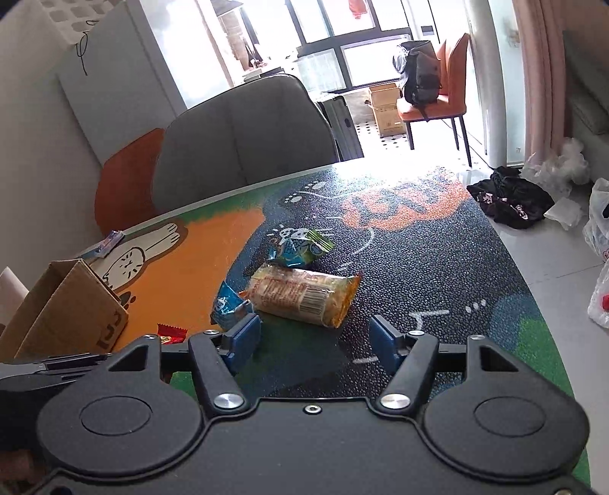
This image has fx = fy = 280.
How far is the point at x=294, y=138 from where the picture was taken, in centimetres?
55.5 cm
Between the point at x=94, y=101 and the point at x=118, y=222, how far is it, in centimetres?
50.5 cm
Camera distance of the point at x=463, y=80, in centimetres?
123.5 cm
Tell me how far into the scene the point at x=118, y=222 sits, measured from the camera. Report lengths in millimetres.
866 mm
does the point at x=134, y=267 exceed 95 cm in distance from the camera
no
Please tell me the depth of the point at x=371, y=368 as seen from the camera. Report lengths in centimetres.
17.2 cm
